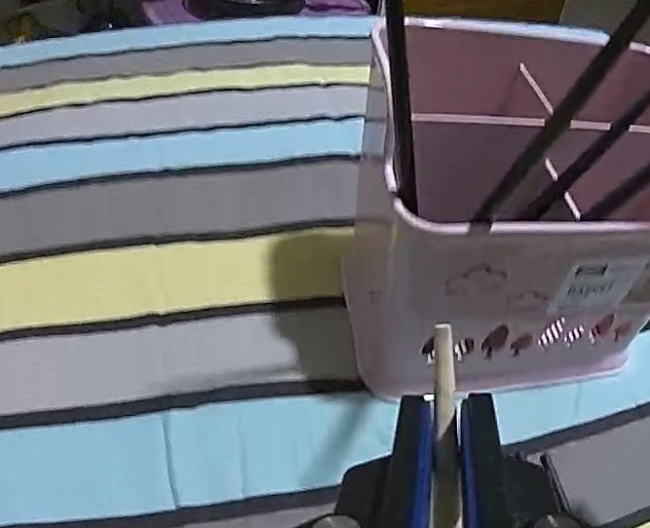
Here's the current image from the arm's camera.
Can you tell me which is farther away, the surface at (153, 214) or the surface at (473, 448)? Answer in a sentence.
Looking at the surface at (153, 214) and the surface at (473, 448), the one further back is the surface at (153, 214).
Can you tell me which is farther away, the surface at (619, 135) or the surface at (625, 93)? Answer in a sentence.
Looking at the surface at (619, 135) and the surface at (625, 93), the one further back is the surface at (625, 93).
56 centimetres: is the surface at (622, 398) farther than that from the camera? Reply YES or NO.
NO.
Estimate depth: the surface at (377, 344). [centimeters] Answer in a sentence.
The estimated depth of the surface at (377, 344) from the camera is 26.0 centimetres.
